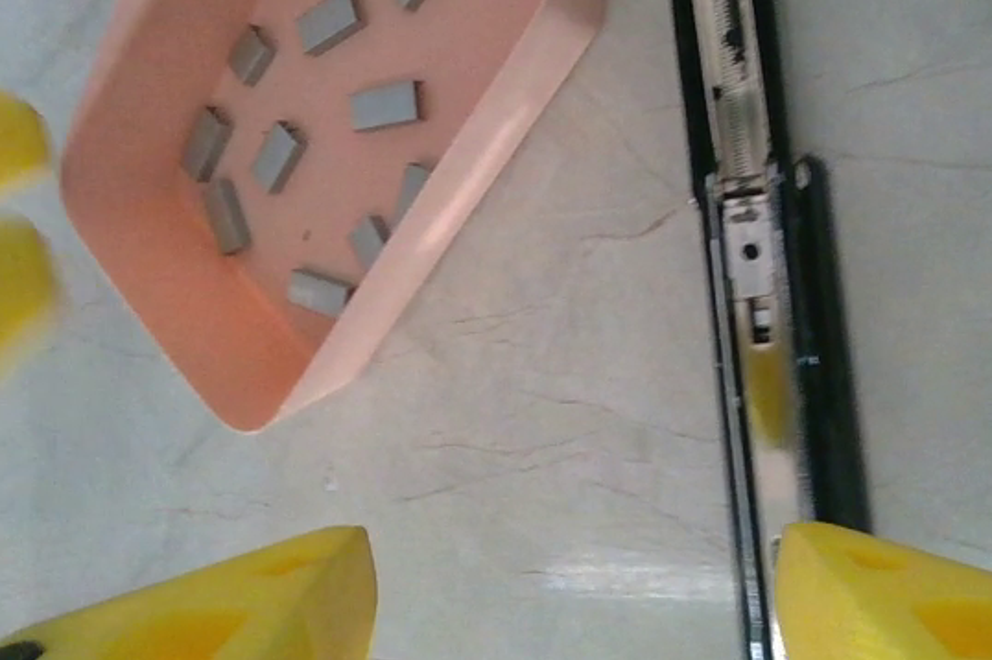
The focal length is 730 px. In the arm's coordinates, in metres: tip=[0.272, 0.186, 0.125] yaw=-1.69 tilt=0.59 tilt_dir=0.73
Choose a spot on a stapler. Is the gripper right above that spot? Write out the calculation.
Stapler: pixel (762, 306)
Where the gripper would land: (738, 410)
Offset right in the picture ~ 0.006 m
Offset up in the picture ~ 0.025 m
Picture right, in the arm's axes = (cos(yaw), sin(yaw)) = (cos(-1.69), sin(-1.69)) = (-0.119, -0.993)
Picture up, in the arm's axes = (-sin(yaw), cos(yaw)) = (0.993, -0.119)
Move = offset right * picture right + offset up * picture up = 0.006 * (-0.119, -0.993) + 0.025 * (0.993, -0.119) = (0.024, -0.009) m
Goal = tip + move = (0.272, 0.186) + (0.024, -0.009) = (0.296, 0.177) m
Length of the move = sqrt(0.024**2 + (-0.009)**2) = 0.026 m
Lined up (within 0.02 m)? 0.026 >= 0.02, so no
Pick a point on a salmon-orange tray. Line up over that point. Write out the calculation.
Salmon-orange tray: pixel (557, 23)
Where the gripper would land: (738, 410)
Offset right in the picture ~ -0.046 m
Offset up in the picture ~ 0.096 m
Picture right, in the arm's axes = (cos(yaw), sin(yaw)) = (cos(-1.69), sin(-1.69)) = (-0.119, -0.993)
Picture up, in the arm's axes = (-sin(yaw), cos(yaw)) = (0.993, -0.119)
Move = offset right * picture right + offset up * picture up = -0.046 * (-0.119, -0.993) + 0.096 * (0.993, -0.119) = (0.101, 0.034) m
Goal = tip + move = (0.272, 0.186) + (0.101, 0.034) = (0.373, 0.220) m
Length of the move = sqrt(0.101**2 + 0.034**2) = 0.107 m
Lined up before the move (within 0.02 m)? 0.107 >= 0.02, so no
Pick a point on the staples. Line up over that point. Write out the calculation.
Staples: pixel (382, 106)
Where the gripper would land: (738, 410)
Offset right in the picture ~ -0.121 m
Offset up in the picture ~ 0.085 m
Picture right, in the arm's axes = (cos(yaw), sin(yaw)) = (cos(-1.69), sin(-1.69)) = (-0.119, -0.993)
Picture up, in the arm's axes = (-sin(yaw), cos(yaw)) = (0.993, -0.119)
Move = offset right * picture right + offset up * picture up = -0.121 * (-0.119, -0.993) + 0.085 * (0.993, -0.119) = (0.099, 0.110) m
Goal = tip + move = (0.272, 0.186) + (0.099, 0.110) = (0.371, 0.296) m
Length of the move = sqrt(0.099**2 + 0.110**2) = 0.148 m
Lined up before the move (within 0.02 m)? 0.148 >= 0.02, so no
